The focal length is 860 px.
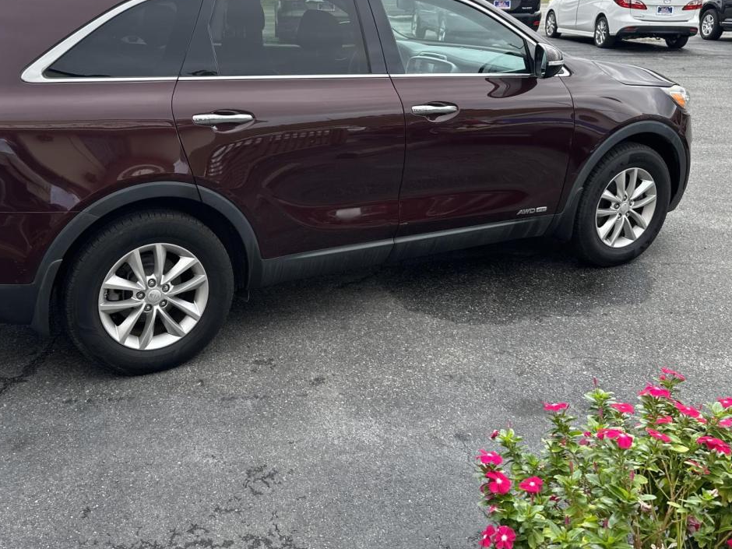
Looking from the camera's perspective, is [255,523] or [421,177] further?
[421,177]

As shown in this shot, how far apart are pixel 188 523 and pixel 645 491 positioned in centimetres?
148

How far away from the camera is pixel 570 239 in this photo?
510 cm

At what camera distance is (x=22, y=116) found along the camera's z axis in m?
3.25

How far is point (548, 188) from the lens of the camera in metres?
4.81

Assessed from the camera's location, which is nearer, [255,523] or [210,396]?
[255,523]

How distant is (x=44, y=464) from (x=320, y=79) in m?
2.06

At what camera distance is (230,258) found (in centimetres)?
394

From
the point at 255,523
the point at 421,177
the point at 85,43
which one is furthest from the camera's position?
the point at 421,177

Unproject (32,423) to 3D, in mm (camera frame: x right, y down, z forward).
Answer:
(-1358, 607, 3430)

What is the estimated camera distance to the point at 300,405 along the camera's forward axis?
145 inches

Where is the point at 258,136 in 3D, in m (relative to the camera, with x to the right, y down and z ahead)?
(-0.47, -0.61, 3.75)

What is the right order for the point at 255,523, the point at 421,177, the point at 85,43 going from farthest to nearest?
the point at 421,177
the point at 85,43
the point at 255,523

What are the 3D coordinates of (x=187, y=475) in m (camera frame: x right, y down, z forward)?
(-0.66, 0.74, 3.15)

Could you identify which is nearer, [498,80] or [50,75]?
[50,75]

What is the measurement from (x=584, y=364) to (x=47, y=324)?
243cm

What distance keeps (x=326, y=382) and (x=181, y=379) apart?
2.14ft

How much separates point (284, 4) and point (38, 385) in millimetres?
2074

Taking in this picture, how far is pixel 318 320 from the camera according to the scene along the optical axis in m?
4.53

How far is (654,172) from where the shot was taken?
5239mm

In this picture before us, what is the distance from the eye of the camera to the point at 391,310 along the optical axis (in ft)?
15.3

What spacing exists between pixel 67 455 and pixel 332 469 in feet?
3.31

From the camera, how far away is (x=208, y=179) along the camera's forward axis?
3664 mm
